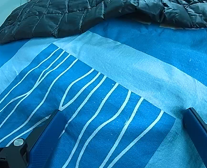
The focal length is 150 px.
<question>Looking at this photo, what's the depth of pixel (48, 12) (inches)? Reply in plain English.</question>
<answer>From the viewpoint of this photo, pixel (48, 12) is 7.7 inches away.</answer>
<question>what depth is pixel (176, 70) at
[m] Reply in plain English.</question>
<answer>Measured from the camera, pixel (176, 70) is 0.111 metres away.</answer>
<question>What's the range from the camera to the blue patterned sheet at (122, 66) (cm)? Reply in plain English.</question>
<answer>The distance between the lens and the blue patterned sheet at (122, 66) is 12.4 centimetres.</answer>
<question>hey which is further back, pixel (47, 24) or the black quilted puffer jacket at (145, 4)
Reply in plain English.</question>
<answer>Of pixel (47, 24) and the black quilted puffer jacket at (145, 4), the one with the larger depth is pixel (47, 24).</answer>
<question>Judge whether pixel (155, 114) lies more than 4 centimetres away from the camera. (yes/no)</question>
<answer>yes</answer>
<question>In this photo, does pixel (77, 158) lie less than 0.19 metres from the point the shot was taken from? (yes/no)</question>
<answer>yes</answer>
